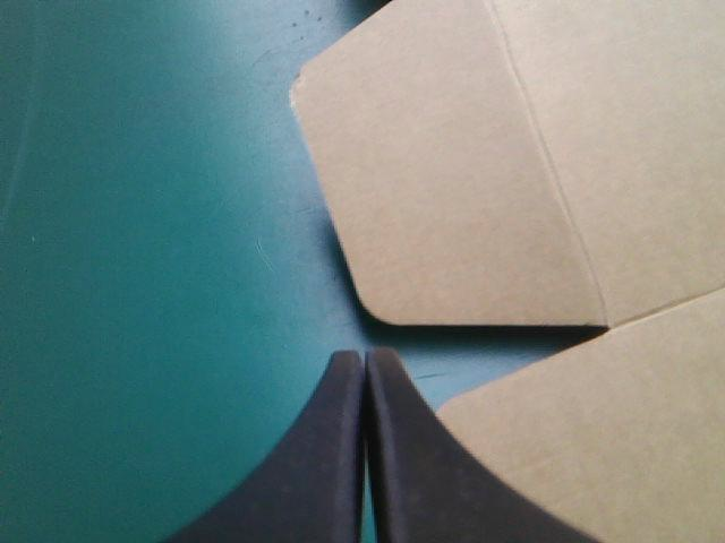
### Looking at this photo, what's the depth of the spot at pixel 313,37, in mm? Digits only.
316

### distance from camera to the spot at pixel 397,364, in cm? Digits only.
10.8

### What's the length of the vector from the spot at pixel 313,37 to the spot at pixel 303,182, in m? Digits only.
0.091

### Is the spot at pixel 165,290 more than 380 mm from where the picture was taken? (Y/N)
N

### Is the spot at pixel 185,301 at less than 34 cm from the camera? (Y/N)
Y

